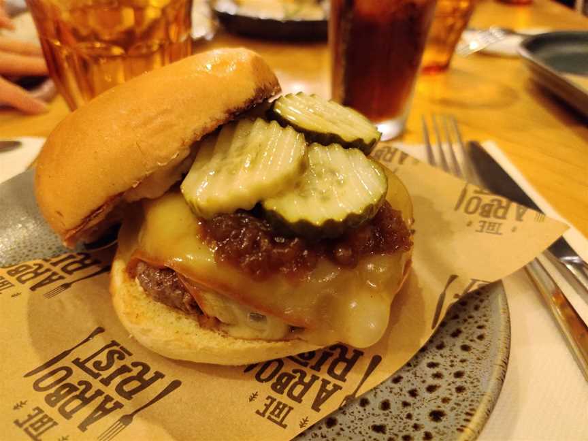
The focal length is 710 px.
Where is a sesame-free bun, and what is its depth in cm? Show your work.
Location: (141, 136)
Edge pixels: (41, 207), (259, 56)
Size in pixels = sqrt((259 - 41)^2 + (207 - 56)^2) = 265 px
Actual size: about 9.4 cm
Depth = focal length * actual size / size in pixels = 710 * 9.4 / 265 = 25.2 cm
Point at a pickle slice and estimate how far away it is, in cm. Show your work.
Location: (243, 166)
Edge pixels: (184, 196), (303, 137)
Size in pixels = sqrt((303 - 184)^2 + (196 - 137)^2) = 133 px
Actual size: about 4.6 cm
Depth = focal length * actual size / size in pixels = 710 * 4.6 / 133 = 24.6 cm
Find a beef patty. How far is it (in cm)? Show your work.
Location: (165, 287)
Edge pixels: (135, 267), (201, 313)
Size in pixels = sqrt((201 - 135)^2 + (313 - 267)^2) = 80 px
Actual size: about 3.0 cm
Depth = focal length * actual size / size in pixels = 710 * 3.0 / 80 = 26.6 cm
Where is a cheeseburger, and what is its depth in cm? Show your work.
Location: (231, 212)
Edge pixels: (54, 131), (400, 286)
Size in pixels = sqrt((400 - 54)^2 + (286 - 131)^2) = 379 px
Actual size: about 13.4 cm
Depth = focal length * actual size / size in pixels = 710 * 13.4 / 379 = 25.1 cm
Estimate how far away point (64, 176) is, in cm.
25.2
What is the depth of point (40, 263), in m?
0.29
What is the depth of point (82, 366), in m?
0.25
